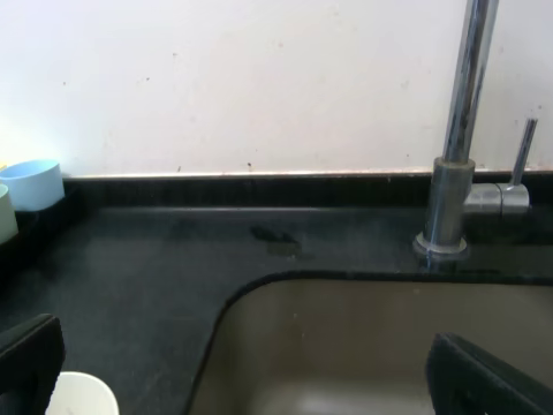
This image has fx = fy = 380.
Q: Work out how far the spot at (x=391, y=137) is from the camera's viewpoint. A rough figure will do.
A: 0.46 m
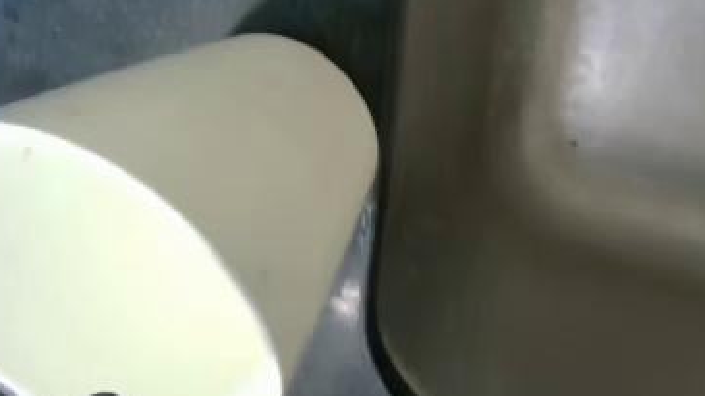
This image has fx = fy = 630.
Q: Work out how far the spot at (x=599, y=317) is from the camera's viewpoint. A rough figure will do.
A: 0.31 m
